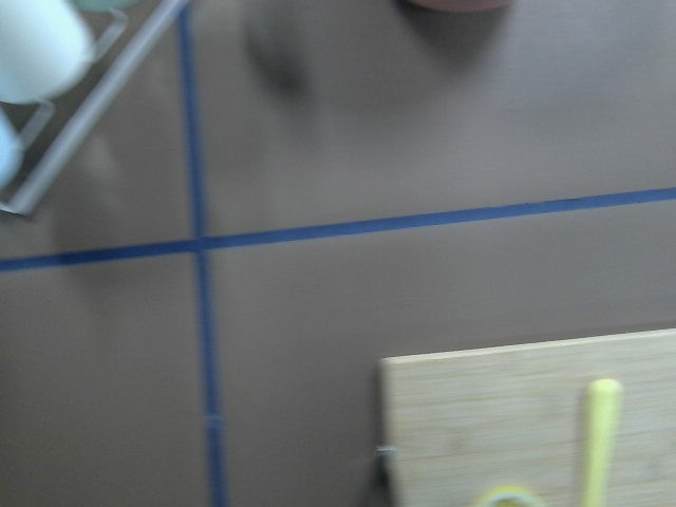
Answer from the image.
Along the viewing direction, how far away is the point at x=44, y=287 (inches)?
The depth is 14.5in.
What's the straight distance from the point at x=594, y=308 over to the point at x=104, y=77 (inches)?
Roughly 16.7in.
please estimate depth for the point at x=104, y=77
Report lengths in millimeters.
Its depth is about 380mm.
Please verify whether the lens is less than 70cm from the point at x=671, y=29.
Yes
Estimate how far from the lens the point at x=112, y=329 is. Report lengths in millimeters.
That's 370mm.
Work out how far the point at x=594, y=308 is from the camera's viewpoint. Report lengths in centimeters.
39.0cm from the camera.
